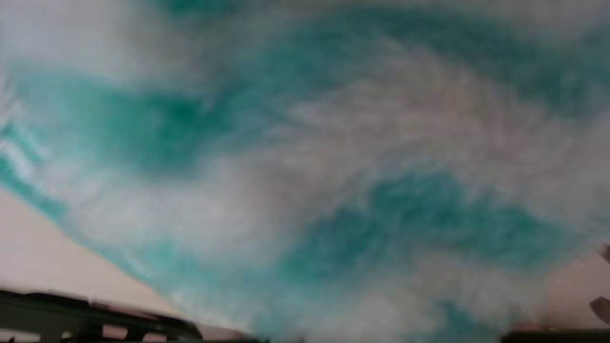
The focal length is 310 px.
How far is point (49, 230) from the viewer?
0.526 feet

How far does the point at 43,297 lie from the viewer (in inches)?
7.55

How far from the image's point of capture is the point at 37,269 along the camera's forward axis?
6.98 inches

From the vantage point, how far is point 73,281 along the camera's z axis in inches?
7.34

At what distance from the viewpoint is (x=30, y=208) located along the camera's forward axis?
5.93 inches

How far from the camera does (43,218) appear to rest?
0.155m

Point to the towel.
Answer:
[305,167]

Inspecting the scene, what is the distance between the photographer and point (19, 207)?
0.493ft
